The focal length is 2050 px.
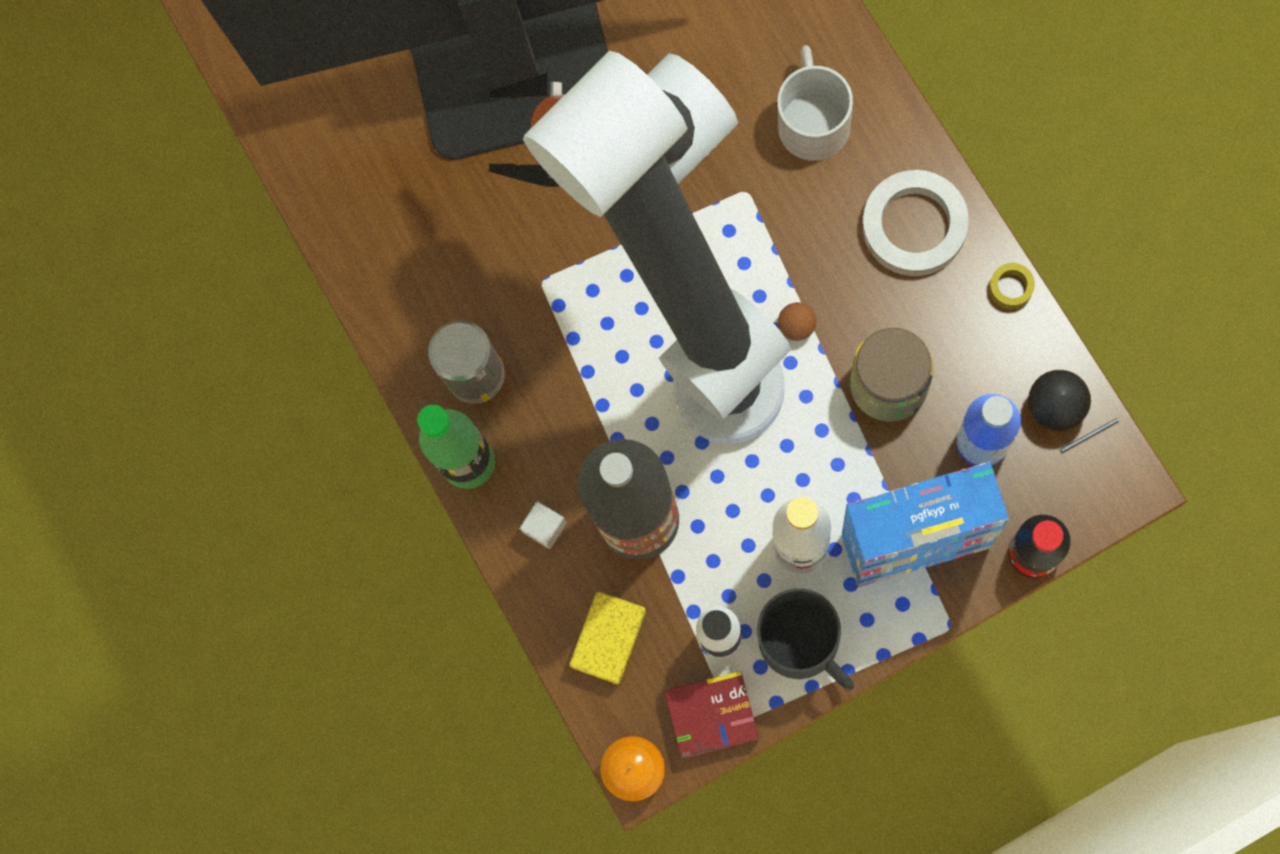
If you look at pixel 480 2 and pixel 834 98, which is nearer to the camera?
pixel 480 2

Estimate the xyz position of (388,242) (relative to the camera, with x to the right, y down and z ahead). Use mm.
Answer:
(-285, -209, 2328)

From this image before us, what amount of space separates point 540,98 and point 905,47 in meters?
1.076

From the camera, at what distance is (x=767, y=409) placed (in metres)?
2.222

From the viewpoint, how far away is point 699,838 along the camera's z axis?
3024mm

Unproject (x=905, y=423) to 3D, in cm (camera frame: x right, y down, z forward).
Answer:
(29.0, -0.4, 224.4)

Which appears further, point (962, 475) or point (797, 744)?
point (797, 744)

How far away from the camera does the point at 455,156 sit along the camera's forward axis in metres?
2.333

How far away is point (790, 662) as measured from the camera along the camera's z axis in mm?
2197

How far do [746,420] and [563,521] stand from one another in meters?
0.226

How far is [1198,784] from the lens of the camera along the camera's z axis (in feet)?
6.864

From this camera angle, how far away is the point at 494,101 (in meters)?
2.342

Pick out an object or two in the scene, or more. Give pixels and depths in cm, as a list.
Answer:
- bottle (455, 446): 210.4 cm

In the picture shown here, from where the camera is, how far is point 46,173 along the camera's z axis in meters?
3.308

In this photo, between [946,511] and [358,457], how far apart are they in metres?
1.373

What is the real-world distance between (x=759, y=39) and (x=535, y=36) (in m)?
0.257

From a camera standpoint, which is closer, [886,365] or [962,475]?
[962,475]

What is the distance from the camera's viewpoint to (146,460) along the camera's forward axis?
10.499ft
